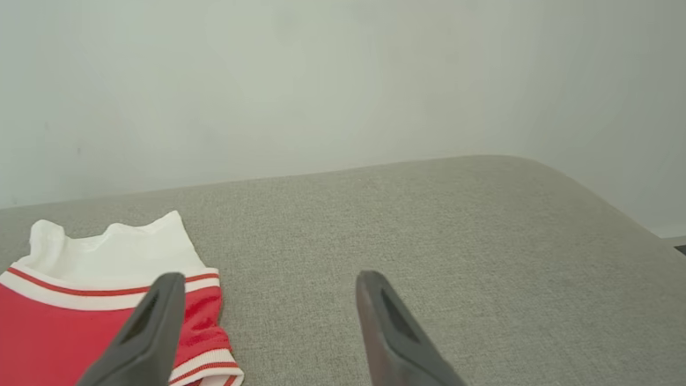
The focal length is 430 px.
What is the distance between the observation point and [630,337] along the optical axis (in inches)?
10.59

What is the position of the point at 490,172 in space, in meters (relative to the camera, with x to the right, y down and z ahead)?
(0.151, -0.020, 0.479)

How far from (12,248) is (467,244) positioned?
367mm

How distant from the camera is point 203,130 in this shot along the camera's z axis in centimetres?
57.7

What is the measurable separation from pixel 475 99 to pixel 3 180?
66.9 cm

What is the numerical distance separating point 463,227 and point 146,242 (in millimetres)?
253

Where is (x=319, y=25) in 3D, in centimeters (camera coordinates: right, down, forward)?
(-3.1, -20.6, 55.4)

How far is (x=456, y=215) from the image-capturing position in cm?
38.1

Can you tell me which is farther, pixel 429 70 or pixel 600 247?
pixel 429 70

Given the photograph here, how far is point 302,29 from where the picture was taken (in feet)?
1.812

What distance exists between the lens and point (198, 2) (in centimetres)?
51.2

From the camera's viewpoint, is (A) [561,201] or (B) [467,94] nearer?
(A) [561,201]

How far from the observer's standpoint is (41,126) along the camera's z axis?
527 mm

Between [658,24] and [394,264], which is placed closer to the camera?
[394,264]

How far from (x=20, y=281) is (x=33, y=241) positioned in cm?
4.0

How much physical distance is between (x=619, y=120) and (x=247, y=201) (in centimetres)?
59.9

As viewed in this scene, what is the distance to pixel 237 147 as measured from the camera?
1.960 ft

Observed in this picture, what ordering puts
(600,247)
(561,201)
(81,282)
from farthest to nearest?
(561,201)
(600,247)
(81,282)

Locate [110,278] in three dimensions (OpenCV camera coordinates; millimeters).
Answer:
(-156, 57, 268)

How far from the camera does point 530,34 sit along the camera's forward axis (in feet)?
2.032

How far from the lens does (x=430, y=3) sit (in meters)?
0.574

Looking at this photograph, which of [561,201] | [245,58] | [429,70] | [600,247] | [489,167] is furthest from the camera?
[429,70]

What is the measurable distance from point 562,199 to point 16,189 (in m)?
0.675
